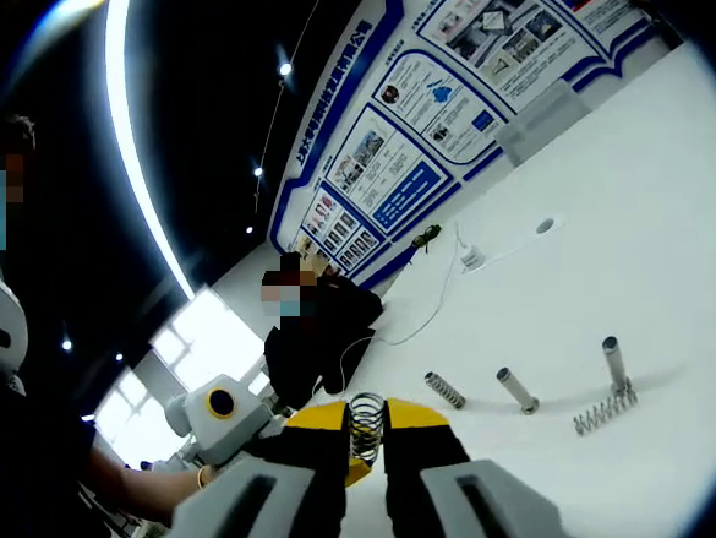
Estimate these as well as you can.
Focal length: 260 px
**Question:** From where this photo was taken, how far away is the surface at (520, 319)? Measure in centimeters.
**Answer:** 26.6cm

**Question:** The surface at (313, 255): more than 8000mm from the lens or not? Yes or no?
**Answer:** no

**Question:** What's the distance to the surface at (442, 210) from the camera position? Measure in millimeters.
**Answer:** 2446mm

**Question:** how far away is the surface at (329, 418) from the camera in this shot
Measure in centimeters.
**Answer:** 8.3cm

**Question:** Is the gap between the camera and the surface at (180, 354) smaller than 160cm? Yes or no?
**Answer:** no

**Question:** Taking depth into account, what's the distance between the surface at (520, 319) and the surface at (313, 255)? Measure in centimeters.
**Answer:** 425.7cm

